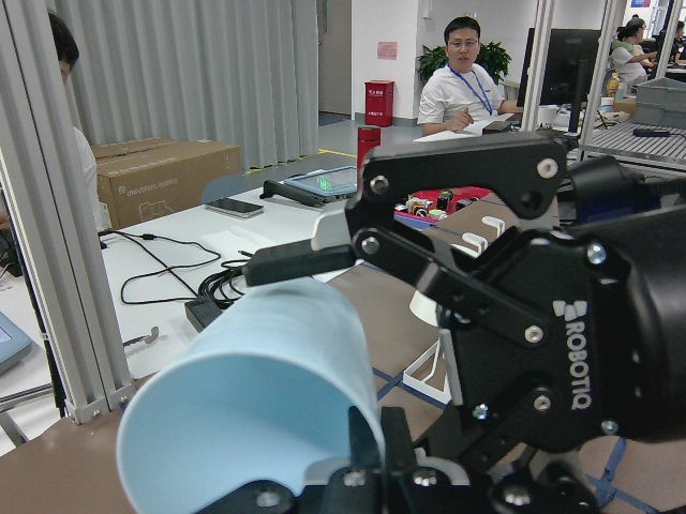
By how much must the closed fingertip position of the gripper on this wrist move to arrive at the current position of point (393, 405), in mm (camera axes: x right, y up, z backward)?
(43, -111, -413)

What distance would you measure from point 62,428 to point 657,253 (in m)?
0.577

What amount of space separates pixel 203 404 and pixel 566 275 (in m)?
0.129

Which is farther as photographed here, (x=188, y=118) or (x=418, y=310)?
(x=188, y=118)

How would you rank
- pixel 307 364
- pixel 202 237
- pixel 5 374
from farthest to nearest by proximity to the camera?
pixel 202 237 → pixel 5 374 → pixel 307 364

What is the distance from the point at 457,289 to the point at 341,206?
0.045 meters

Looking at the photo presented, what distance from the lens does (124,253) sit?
1.131m

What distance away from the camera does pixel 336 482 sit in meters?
0.113

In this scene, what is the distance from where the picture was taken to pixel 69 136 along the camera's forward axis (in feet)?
1.447

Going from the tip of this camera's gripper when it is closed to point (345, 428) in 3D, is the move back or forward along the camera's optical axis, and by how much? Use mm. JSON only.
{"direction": "forward", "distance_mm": 24}

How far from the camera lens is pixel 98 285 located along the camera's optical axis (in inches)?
19.69

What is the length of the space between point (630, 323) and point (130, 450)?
147 millimetres

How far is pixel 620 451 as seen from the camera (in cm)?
51.1

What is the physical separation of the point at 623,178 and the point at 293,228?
43.01 inches

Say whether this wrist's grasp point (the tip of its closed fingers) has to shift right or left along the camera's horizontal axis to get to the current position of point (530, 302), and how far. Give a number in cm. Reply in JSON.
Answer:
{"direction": "right", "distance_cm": 4.6}

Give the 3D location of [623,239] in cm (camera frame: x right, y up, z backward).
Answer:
(8.3, 0.6, -14.8)

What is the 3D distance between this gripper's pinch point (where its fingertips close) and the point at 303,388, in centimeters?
5.0

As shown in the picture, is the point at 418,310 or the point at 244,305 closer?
the point at 244,305

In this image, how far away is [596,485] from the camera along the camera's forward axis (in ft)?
1.553

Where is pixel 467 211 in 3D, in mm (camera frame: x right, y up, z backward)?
(287, 112, -1168)

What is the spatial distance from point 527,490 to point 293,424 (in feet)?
0.343

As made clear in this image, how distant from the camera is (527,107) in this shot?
52.03 inches

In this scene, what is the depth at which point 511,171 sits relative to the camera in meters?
0.148

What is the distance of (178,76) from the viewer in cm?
369.0

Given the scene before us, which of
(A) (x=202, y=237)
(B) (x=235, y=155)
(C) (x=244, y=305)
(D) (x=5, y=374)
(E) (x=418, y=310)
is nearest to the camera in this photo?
(C) (x=244, y=305)

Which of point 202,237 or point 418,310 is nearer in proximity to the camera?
point 418,310

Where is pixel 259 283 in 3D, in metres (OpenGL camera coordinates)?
(-0.029, -0.008, -0.167)
